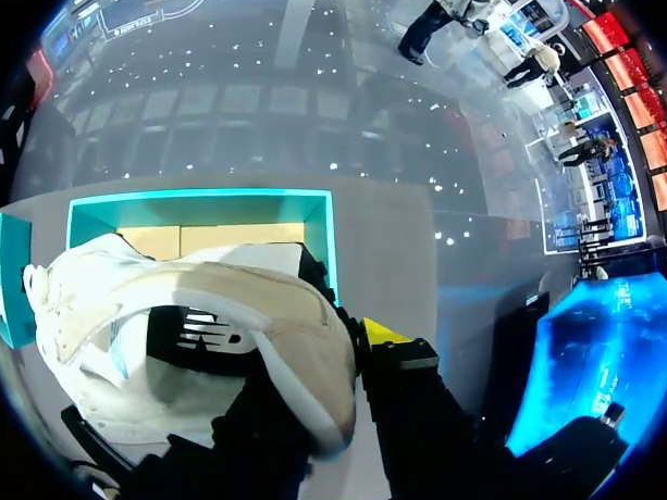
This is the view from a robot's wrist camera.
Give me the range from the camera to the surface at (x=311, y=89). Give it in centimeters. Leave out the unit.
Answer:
42.8
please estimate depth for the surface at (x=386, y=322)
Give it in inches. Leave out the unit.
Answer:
16.7
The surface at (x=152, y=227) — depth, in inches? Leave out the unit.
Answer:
11.7
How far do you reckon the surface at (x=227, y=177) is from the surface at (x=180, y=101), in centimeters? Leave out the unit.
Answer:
23.0
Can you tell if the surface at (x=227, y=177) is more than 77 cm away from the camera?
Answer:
no
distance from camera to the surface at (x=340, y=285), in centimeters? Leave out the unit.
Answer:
40.2
